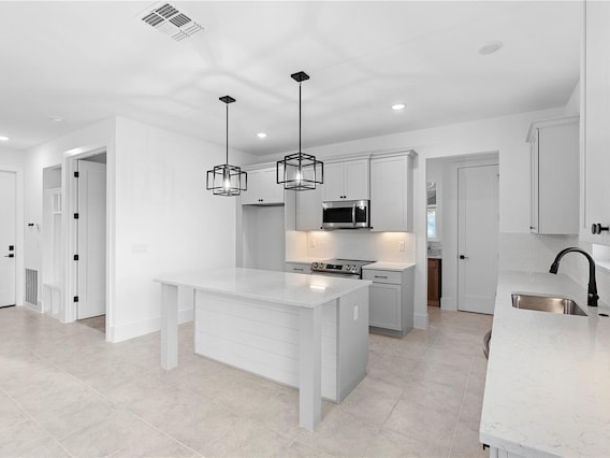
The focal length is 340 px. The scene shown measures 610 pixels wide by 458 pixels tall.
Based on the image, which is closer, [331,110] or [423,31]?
[423,31]

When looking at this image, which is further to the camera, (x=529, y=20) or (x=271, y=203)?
(x=271, y=203)

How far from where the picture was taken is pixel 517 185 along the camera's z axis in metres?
3.99

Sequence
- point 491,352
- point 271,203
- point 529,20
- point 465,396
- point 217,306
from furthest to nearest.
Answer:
point 271,203 → point 217,306 → point 465,396 → point 529,20 → point 491,352

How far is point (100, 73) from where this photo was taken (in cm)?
291

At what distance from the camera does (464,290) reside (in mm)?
5454

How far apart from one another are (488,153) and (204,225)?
402 cm

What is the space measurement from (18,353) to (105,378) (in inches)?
57.3

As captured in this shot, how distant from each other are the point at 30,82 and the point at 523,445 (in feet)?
13.9

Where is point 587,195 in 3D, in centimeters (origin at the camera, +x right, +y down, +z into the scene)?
(108, -13, 129)

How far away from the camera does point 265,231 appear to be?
6.13m

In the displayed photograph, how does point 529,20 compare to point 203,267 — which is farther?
point 203,267

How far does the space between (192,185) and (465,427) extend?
433cm

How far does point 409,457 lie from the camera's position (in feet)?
6.63

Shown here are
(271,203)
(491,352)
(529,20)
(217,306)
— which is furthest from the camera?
(271,203)

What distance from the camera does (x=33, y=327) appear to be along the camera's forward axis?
462cm

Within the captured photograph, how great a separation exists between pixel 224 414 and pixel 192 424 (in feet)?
0.76

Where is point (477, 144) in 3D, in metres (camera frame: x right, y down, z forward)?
(2.14, -1.05, 4.18)

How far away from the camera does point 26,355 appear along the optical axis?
362 cm

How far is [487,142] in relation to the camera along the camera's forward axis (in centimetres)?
413

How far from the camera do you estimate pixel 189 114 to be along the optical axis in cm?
398

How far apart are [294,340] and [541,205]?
2543 mm

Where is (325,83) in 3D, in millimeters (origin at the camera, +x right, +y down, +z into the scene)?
(191, -1336, 3094)
